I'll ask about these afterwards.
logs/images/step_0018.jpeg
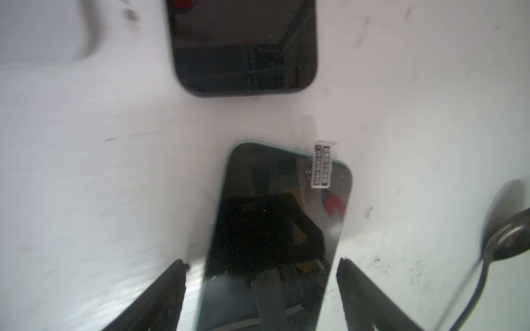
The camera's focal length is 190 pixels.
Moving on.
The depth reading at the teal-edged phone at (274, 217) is 0.101 metres.
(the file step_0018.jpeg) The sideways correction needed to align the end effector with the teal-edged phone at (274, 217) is 0.007 metres right.
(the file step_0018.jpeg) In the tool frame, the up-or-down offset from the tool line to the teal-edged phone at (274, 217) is 0.017 metres up.
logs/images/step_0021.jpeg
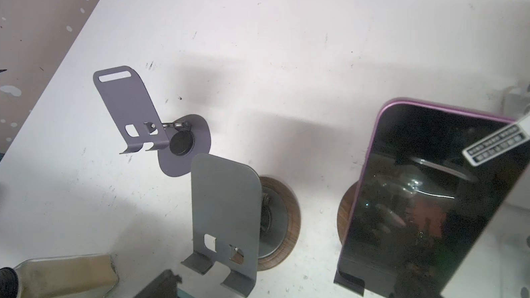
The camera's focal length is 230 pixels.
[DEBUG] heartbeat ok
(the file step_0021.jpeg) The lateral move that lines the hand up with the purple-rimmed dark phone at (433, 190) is 0.083 metres right.
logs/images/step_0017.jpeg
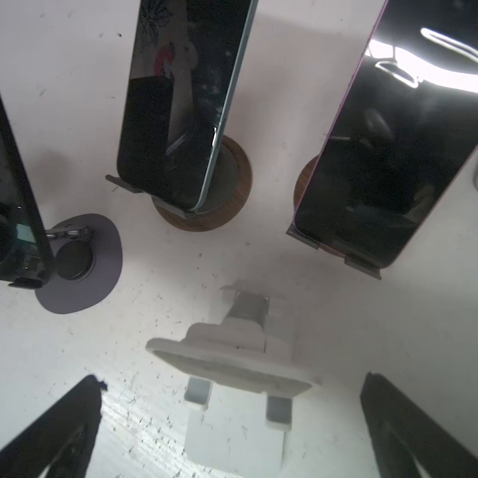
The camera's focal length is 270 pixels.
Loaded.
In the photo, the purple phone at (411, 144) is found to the right of the gripper.
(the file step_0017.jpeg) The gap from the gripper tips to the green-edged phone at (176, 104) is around 0.149 metres.
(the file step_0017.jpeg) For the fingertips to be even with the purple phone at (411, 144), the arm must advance 0.088 metres.
